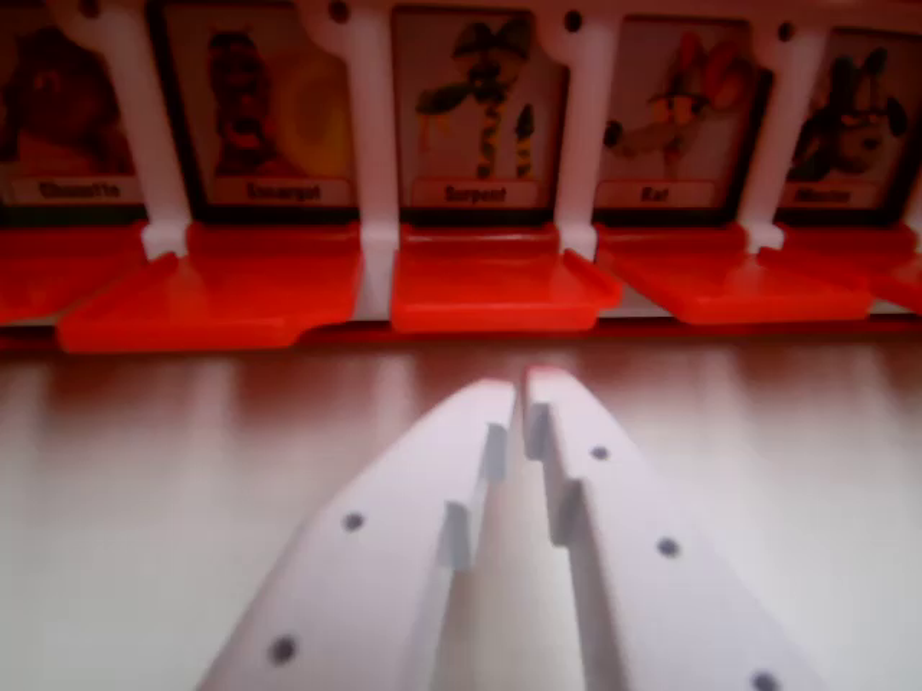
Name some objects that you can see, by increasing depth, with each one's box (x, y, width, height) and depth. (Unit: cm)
illustrated animal card: [0, 6, 143, 201]; 7.4 cm
illustrated animal card: [164, 3, 192, 204]; 7.4 cm
illustrated animal card: [393, 9, 173, 201]; 7.5 cm
illustrated animal card: [595, 19, 163, 190]; 7.7 cm
illustrated animal card: [781, 30, 141, 179]; 8.4 cm

